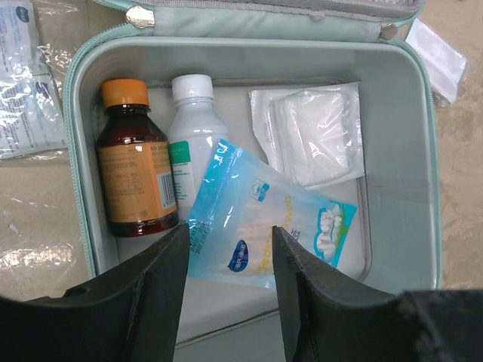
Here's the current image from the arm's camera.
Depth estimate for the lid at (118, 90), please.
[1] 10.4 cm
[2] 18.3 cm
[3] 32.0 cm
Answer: [2] 18.3 cm
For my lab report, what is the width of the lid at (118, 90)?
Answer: 1.5 cm
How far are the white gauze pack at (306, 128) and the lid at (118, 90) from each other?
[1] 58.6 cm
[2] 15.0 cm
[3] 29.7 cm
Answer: [2] 15.0 cm
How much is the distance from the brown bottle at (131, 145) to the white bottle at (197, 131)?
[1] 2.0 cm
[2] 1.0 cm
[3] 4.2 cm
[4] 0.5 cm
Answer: [3] 4.2 cm
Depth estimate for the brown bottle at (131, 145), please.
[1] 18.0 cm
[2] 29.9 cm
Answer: [1] 18.0 cm
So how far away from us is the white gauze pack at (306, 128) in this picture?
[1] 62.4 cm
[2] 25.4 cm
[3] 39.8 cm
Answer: [2] 25.4 cm
